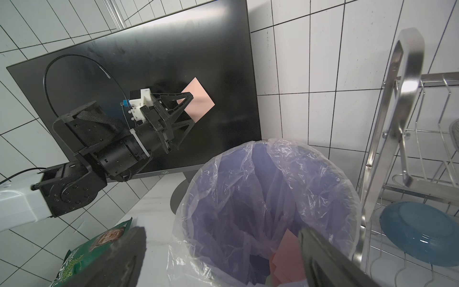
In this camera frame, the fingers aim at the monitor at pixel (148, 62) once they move up.
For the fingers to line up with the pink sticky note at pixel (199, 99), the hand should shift 0.062 metres to the left.
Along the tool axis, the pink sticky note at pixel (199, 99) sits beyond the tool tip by 0.341 metres.
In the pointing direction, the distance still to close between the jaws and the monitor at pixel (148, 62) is 0.353 metres.
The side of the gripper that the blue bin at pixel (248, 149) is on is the right.
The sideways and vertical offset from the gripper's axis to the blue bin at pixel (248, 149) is 0.050 metres to the right and 0.077 metres down.
